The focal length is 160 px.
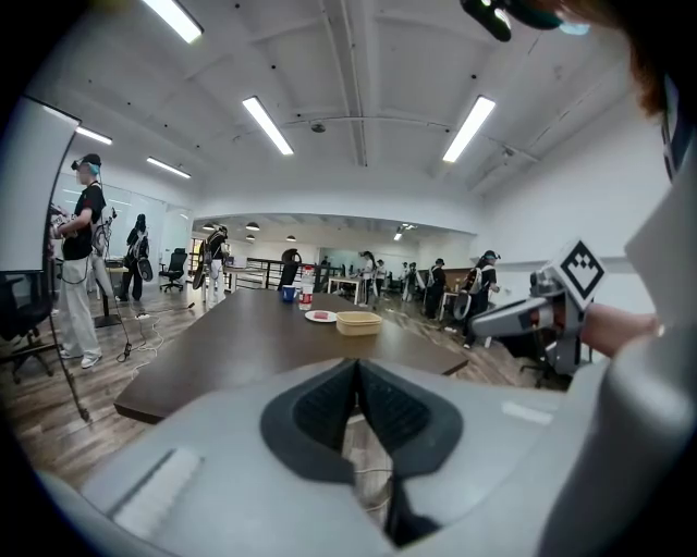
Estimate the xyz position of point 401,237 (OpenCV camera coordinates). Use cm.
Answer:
(158.7, -125.4, 500.8)

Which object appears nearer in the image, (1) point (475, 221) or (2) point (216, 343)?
(2) point (216, 343)

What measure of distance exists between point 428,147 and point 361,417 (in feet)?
12.64

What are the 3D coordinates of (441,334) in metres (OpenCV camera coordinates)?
(1.649, 1.051, 2.694)

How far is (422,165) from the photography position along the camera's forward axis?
10.270 feet

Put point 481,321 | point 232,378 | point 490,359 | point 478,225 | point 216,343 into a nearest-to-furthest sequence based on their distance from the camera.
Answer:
point 481,321, point 232,378, point 216,343, point 490,359, point 478,225

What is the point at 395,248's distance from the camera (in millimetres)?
5043

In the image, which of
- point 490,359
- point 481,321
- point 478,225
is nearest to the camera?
point 481,321

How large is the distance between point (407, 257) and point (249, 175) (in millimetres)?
5143

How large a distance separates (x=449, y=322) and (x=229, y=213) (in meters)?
6.23

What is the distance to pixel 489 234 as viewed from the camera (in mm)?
2965

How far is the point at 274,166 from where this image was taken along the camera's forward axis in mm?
3456

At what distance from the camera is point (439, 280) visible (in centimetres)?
398.2

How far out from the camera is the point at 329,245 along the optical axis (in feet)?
16.44

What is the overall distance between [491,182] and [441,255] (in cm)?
238.6

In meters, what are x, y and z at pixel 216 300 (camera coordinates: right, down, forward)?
(-2.555, 0.449, 2.588)

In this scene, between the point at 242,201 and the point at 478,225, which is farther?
the point at 242,201

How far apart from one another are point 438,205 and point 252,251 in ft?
18.02

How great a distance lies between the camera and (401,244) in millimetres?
5020

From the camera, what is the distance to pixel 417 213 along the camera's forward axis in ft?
10.88

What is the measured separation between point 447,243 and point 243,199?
577.4 cm

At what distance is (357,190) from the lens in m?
3.39
